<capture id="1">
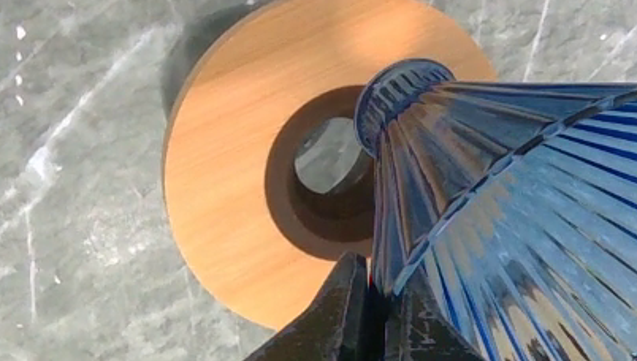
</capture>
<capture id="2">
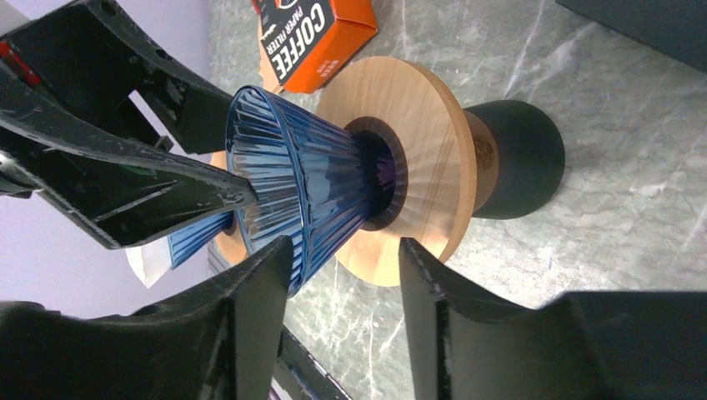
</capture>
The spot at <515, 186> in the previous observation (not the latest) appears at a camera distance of 16.7 cm.
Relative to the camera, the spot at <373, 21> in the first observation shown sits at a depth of 21.3 cm.
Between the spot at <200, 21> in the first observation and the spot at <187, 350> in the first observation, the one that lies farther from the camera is the spot at <187, 350> in the first observation.
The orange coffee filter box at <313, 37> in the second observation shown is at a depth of 37.7 cm.
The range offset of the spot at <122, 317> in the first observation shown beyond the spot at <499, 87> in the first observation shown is 22.0 cm.
